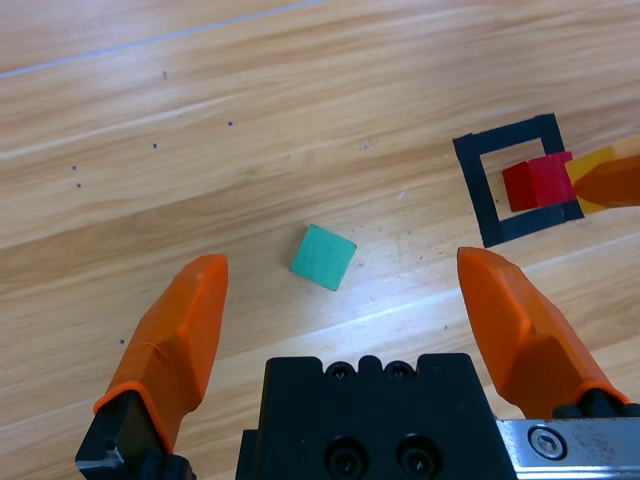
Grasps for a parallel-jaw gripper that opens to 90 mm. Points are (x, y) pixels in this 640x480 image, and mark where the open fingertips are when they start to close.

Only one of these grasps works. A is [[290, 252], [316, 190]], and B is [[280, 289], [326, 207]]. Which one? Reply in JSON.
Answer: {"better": "B", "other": "finger_hits_object"}

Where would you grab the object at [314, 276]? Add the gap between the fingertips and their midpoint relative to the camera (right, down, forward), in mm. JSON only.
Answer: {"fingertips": [[287, 241], [353, 273]], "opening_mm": 62, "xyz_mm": [1, 12, 332]}

